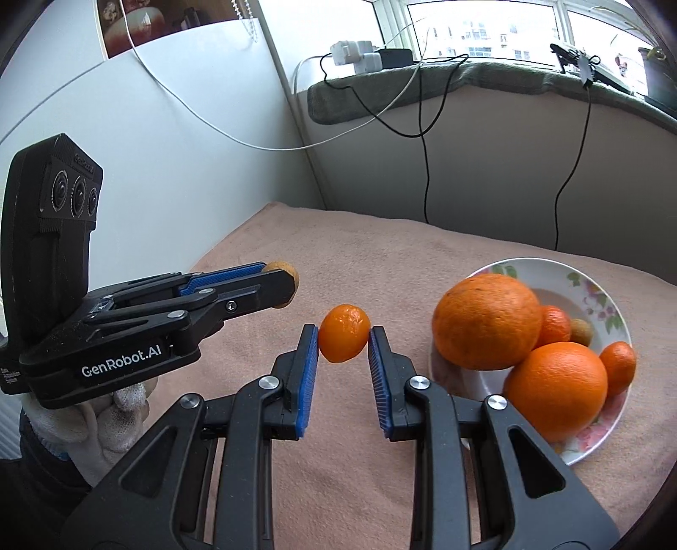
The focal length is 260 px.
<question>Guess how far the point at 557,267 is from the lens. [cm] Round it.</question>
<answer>Approximately 17cm.</answer>
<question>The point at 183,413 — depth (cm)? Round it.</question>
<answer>Looks like 6cm.</answer>
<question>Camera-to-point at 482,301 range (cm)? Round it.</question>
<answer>I'd say 12cm.</answer>
